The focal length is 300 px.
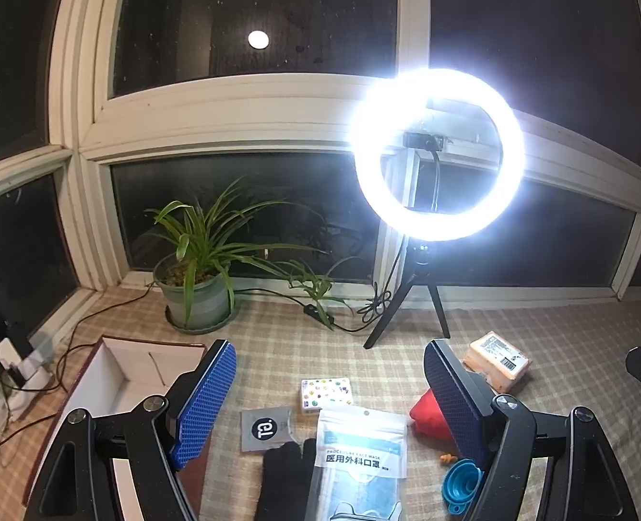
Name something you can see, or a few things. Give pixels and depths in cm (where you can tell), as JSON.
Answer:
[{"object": "potted plant", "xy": [196, 276]}, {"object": "small grey pouch", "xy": [267, 428], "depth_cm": 35.5}, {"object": "black glove", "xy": [283, 492], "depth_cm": 26.2}]

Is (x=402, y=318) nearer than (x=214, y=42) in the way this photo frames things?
No

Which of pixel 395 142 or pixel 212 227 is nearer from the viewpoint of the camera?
pixel 395 142

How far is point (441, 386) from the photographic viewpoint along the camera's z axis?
0.093m

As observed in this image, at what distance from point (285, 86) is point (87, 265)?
618mm

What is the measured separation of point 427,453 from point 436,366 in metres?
0.329

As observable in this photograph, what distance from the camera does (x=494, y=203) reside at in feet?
1.291

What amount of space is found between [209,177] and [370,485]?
59.3 cm

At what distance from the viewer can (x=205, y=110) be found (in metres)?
0.450

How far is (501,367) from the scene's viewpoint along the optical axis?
1.313 feet

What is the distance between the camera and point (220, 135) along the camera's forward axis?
18.52 inches

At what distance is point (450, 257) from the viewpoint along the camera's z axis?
2.072 feet

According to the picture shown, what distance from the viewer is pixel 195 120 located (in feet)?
1.500

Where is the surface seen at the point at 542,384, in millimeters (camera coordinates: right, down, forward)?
(415, 231, 401)

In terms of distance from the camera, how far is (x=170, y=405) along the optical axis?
7.3cm

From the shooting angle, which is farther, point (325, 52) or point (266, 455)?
point (325, 52)

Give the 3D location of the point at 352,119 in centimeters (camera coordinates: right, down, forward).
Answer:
(5.3, -23.6, 45.2)

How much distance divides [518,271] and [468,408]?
738 millimetres
